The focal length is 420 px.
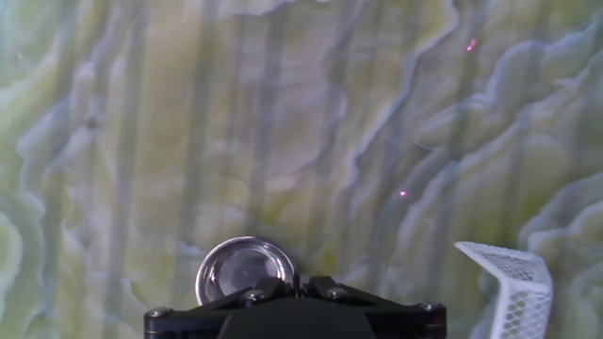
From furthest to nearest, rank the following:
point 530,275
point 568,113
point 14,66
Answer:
1. point 568,113
2. point 14,66
3. point 530,275

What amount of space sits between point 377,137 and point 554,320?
0.566 feet

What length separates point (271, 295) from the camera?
13.3 centimetres

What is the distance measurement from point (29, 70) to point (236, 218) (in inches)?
5.84

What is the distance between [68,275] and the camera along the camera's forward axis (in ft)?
0.863

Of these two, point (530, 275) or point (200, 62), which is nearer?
point (530, 275)

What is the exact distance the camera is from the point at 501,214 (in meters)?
0.275

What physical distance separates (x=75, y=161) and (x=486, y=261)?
0.806 ft

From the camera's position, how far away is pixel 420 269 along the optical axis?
0.275 metres

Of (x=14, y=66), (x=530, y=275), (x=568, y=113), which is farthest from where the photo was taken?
(x=568, y=113)

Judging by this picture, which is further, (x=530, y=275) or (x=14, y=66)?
(x=14, y=66)

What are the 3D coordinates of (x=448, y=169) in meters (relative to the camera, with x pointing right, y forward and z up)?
(0.091, 0.269, -0.002)

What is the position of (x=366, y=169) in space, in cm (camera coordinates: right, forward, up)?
(3.9, 26.6, -0.3)

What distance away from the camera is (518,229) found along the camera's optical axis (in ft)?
0.906

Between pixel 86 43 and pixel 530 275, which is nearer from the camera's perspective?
pixel 530 275

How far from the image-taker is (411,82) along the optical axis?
26.2cm

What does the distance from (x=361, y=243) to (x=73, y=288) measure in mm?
181

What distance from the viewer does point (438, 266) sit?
27.6 cm

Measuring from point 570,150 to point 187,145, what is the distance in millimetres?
241

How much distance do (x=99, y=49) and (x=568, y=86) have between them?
28.7 cm

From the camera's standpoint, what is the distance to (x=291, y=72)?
0.258 metres

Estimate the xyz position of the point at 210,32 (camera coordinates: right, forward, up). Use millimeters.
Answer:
(-55, 253, 79)

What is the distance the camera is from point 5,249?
0.850 feet
